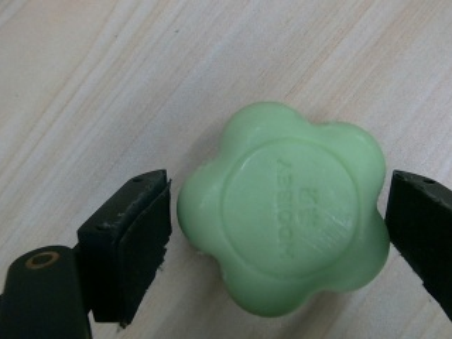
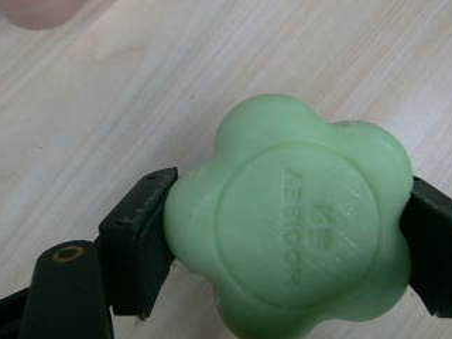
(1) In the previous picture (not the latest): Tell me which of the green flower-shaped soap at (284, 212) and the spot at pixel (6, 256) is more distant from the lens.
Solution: spot at pixel (6, 256)
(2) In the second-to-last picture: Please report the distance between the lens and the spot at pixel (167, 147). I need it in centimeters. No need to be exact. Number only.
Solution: 12
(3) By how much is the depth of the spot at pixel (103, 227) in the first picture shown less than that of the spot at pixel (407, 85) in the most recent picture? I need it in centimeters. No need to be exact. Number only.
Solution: 8
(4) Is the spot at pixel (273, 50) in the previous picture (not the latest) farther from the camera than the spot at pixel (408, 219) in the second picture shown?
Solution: yes
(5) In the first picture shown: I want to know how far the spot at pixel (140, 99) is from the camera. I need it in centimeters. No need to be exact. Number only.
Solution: 13
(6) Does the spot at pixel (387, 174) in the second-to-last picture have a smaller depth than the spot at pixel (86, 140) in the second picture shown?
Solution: yes
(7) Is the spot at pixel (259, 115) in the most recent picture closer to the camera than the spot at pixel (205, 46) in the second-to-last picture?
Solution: yes
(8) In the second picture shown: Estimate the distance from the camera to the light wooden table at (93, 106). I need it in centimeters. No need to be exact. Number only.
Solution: 14
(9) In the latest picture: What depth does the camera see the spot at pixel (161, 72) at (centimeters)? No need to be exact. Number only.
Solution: 14
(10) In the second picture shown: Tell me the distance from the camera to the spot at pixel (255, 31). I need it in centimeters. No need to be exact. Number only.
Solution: 15
